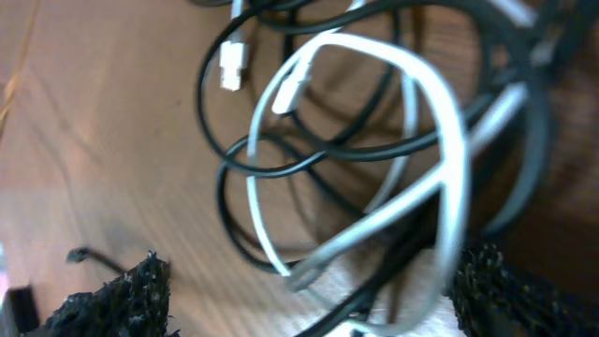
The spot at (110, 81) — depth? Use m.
about 0.294 m

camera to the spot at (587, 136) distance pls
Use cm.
about 8.8 cm

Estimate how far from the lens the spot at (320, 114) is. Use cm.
about 14.4 cm

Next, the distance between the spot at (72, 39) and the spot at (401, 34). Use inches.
about 17.1 in

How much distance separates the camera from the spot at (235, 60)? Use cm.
about 17.2 cm

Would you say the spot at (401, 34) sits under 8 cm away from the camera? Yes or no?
no

